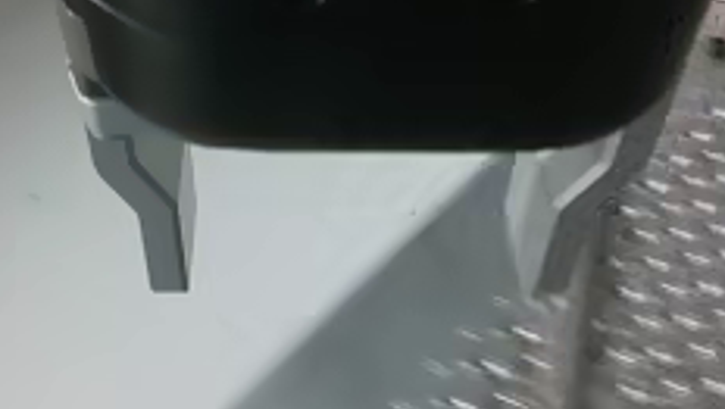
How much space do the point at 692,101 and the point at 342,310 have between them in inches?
7.79

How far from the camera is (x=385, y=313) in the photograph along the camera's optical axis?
0.36 m

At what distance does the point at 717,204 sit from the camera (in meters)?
0.40

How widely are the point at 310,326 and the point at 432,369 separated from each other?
0.161 feet

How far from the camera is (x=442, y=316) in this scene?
0.36 m

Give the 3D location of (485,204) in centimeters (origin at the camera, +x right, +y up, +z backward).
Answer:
(5.1, 0.0, -40.1)

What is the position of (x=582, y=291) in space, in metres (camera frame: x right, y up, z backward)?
(0.082, -0.033, -0.365)

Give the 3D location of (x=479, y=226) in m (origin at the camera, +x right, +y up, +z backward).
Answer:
(0.048, -0.009, -0.391)

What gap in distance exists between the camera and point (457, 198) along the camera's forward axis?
0.40 m

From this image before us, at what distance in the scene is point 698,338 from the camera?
0.35 metres

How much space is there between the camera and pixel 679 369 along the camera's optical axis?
337 mm

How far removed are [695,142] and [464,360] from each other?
15.8 cm

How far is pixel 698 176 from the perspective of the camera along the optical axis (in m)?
0.41

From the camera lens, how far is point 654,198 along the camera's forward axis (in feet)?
1.31

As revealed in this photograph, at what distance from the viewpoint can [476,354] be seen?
344mm
